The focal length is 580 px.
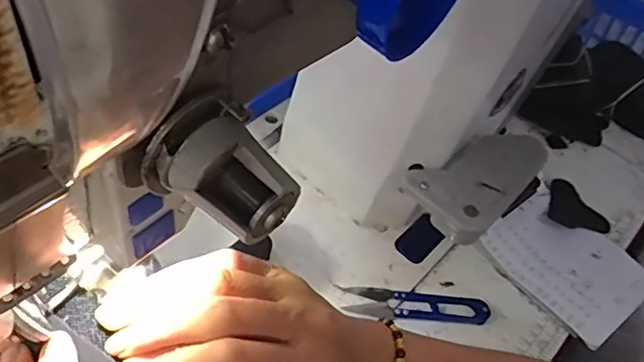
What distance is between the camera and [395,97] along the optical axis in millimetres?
389

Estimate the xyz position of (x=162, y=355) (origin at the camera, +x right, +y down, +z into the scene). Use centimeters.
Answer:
(-6.1, 6.7, 21.8)

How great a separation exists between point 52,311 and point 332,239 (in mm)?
273

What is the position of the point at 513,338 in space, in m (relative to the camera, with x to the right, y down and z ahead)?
(0.149, 0.123, 0.443)

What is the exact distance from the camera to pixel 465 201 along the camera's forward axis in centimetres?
40.6

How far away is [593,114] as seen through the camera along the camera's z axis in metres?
0.597

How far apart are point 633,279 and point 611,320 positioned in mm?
51

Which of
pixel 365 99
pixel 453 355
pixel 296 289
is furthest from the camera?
pixel 365 99

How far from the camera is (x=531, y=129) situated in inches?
22.98

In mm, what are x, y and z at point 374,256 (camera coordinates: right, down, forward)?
(44, 63, 475)

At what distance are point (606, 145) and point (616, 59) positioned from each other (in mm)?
93

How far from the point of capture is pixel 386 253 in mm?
477

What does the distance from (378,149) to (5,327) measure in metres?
0.284

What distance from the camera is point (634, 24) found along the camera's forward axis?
111.4 centimetres

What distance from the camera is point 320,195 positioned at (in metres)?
0.500

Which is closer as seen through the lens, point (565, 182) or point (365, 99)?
point (365, 99)

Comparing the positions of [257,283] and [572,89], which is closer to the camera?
[257,283]

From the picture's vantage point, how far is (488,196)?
40.9 cm

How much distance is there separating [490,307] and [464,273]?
0.115ft

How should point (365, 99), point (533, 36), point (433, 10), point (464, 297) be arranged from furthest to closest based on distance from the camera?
point (533, 36)
point (464, 297)
point (365, 99)
point (433, 10)

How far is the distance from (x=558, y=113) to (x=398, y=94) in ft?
0.933

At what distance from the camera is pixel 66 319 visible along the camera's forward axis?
0.232 metres

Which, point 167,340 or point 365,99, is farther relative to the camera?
point 365,99
